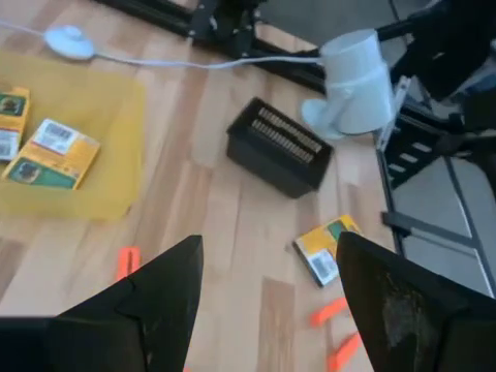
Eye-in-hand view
Prompt: How far is it, along the gripper's heading, from the fingertips to the orange stick at (339, 358)?
Response: Around 0.206 m

Prompt: How deep is the yellow tray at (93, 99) relative to the fingertips, in the gripper's pointing direction?
Response: Around 0.378 m

Prompt: Compute the lateral displacement of the orange stick at (339, 358) from the center of the fingertips.
Response: Right: 0.102 m

Prompt: Give the up/down error between the gripper's forward axis and the yellow tray, measured in the wrist camera view.
Response: Up: 0.015 m

